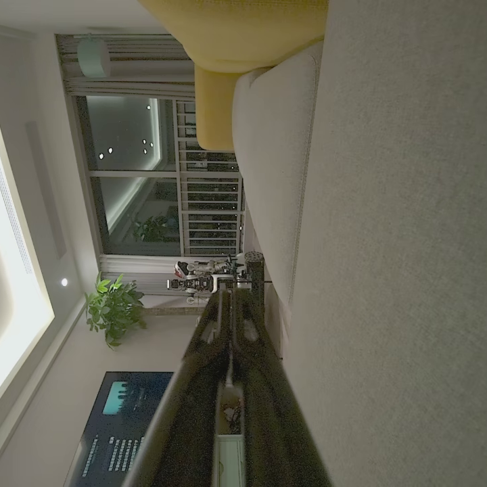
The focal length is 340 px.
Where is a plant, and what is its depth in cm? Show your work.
Location: (113, 305)
Endpoints: (87, 314), (142, 308)
Size in pixels = √((142 - 87)² + (314 - 308)²) = 55 px
True size ≈ 62.5 cm
Distance from the camera = focal length × true size / size in pixels = 340 × 62.5 / 55 = 386.4 cm
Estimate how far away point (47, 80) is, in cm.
331.5
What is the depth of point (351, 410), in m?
0.27
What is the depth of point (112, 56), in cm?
326.5
